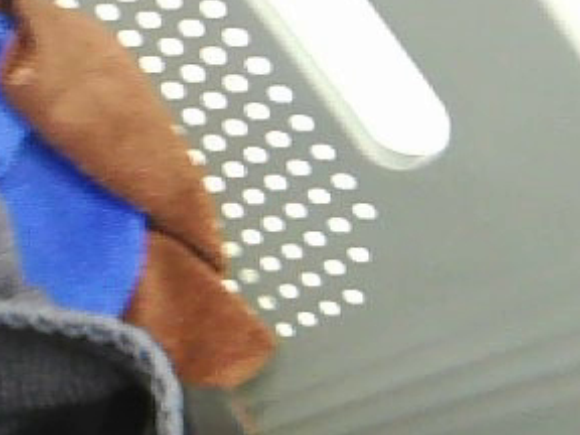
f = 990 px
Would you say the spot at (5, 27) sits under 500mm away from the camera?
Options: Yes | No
Yes
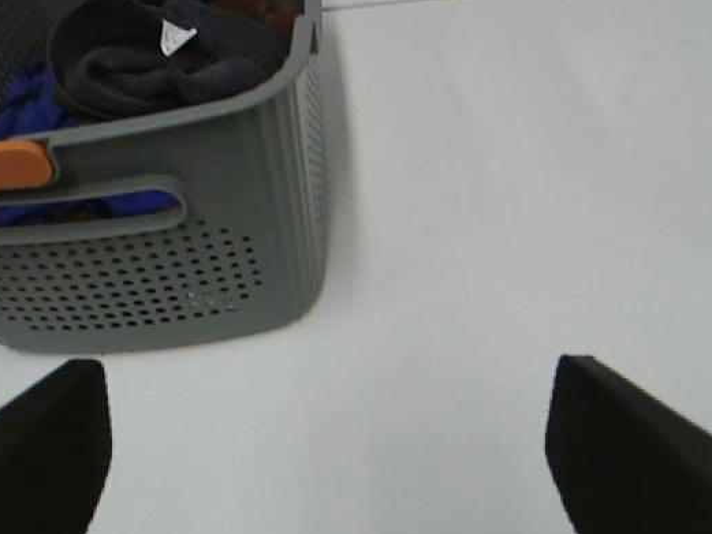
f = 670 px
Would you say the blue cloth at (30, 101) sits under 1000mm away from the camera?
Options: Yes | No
Yes
